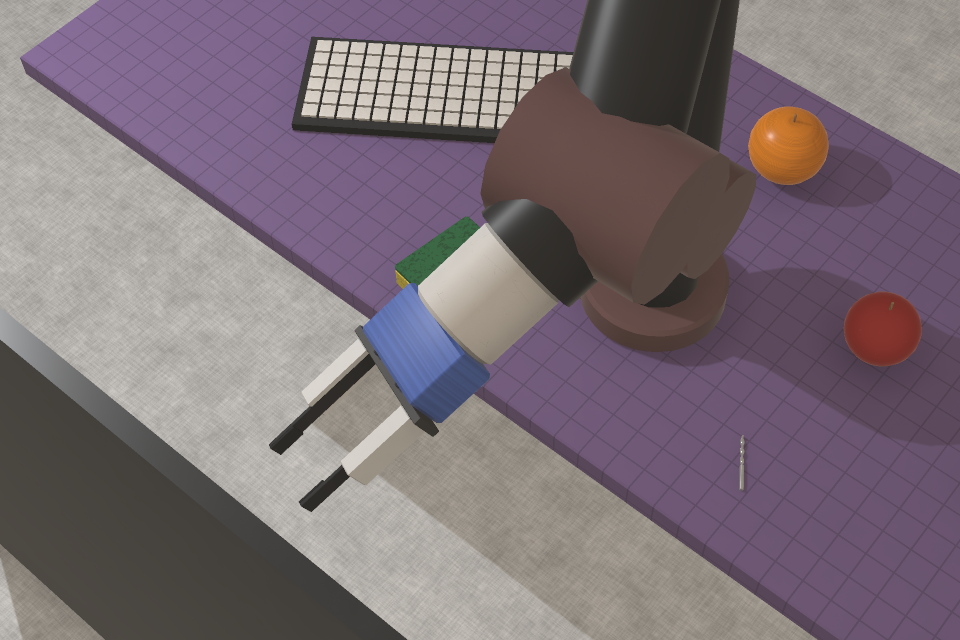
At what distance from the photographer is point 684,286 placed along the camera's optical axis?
1.350 metres

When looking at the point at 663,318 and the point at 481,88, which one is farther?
the point at 481,88

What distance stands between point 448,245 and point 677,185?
0.581m

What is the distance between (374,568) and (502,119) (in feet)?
2.674

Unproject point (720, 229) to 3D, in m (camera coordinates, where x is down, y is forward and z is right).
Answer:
(-0.080, 1.272, 0.212)

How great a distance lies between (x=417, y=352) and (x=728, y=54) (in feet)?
1.193

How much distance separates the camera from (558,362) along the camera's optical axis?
1375 mm

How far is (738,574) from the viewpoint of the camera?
4.149 ft

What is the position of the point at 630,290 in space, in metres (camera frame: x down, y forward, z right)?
(-0.018, 0.888, 0.093)

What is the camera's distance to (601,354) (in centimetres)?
138.0

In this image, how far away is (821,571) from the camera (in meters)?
1.251

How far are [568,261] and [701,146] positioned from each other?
10.8 centimetres

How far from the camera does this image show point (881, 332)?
1.319 metres

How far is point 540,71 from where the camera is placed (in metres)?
1.565

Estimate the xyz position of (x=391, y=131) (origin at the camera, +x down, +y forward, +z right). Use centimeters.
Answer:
(-20.0, 152.9, -9.4)

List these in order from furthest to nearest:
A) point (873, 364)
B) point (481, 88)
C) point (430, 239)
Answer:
point (481, 88) → point (430, 239) → point (873, 364)

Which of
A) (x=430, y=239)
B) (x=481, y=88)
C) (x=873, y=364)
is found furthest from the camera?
(x=481, y=88)

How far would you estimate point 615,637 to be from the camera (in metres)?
2.017

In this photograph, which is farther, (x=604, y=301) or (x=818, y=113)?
(x=818, y=113)

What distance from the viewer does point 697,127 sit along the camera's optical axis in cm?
114.8

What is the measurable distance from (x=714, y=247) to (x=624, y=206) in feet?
1.447

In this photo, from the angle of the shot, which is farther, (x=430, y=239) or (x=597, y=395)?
(x=430, y=239)

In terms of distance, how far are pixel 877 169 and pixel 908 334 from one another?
25.0 centimetres
